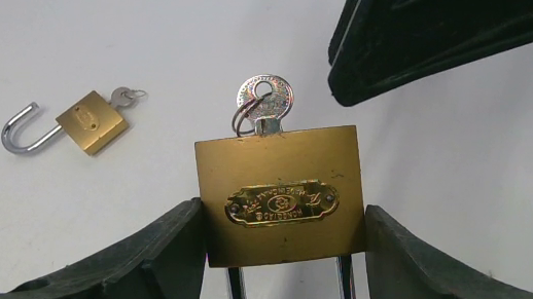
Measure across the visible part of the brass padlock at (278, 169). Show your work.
Physical size ~ 6.6 cm
Edges: (268, 76), (289, 261)
Size in the image = sqrt((289 - 268)**2 + (261 - 76)**2) = 186 px
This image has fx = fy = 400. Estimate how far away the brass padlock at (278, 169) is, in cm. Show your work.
Distance = focal length * physical size / size in the image = 400 * 6.6 / 186 = 14.2 cm
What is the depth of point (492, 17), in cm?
12.1
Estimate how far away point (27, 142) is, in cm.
33.2
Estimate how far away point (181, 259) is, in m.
0.109
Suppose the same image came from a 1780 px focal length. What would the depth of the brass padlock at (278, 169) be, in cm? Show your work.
Distance = focal length * physical size / size in the image = 1780 * 6.6 / 186 = 63.2 cm
